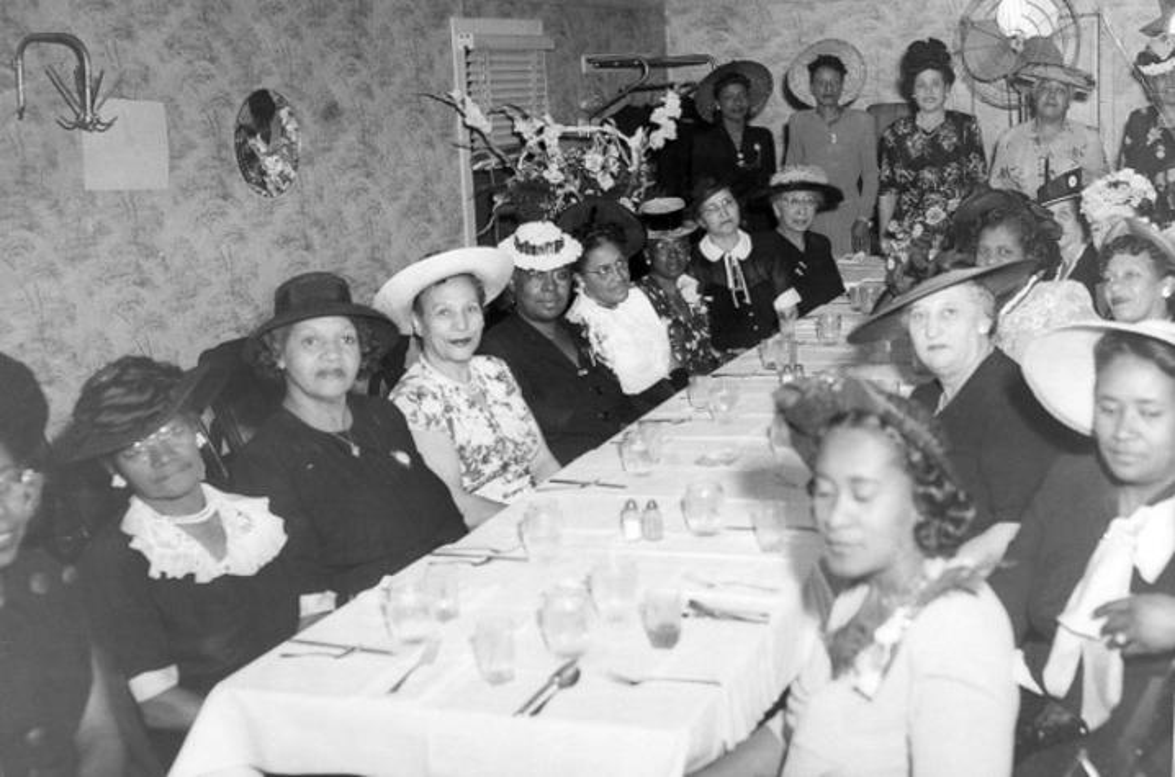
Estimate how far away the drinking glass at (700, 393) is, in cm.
390.2
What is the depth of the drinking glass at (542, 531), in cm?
265.4
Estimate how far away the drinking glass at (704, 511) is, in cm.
270.9
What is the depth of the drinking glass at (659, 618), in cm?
211.9
